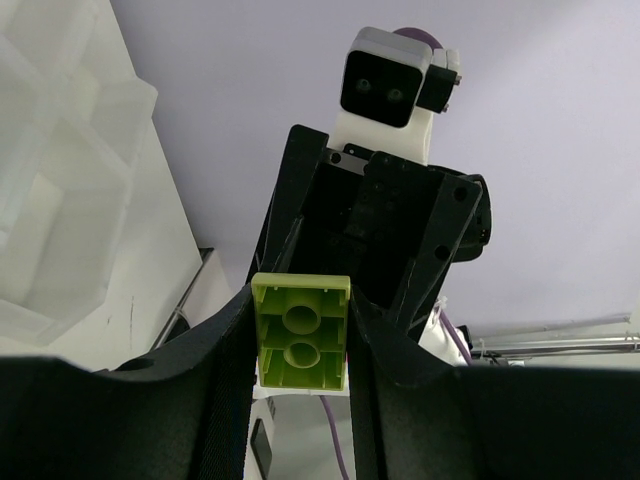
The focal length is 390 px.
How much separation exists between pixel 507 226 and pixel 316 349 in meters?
0.698

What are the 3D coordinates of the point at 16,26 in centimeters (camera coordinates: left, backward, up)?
(29.0, -37.3, 20.7)

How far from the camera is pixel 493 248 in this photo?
2.476ft

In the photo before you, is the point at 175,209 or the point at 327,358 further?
the point at 175,209

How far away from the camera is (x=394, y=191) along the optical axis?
0.202 metres

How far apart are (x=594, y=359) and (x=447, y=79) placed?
888 millimetres

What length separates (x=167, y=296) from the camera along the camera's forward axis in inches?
24.47

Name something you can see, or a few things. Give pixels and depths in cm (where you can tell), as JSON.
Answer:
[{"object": "lime green lego", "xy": [302, 331], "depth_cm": 12.7}, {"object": "clear tray", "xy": [51, 180]}]

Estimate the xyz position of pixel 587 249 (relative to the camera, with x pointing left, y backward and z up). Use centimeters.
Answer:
(-51.7, -74.5, -1.4)

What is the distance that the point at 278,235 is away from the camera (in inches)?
7.26

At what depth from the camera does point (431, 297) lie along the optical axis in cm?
18.6

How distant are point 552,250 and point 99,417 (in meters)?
0.853

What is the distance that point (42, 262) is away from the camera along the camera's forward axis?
15.17 inches

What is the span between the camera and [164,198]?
64.2 centimetres

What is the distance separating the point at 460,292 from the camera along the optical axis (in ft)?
2.692

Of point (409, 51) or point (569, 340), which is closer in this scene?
point (409, 51)

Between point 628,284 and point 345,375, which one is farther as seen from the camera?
point 628,284

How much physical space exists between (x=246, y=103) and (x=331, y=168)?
1.585ft
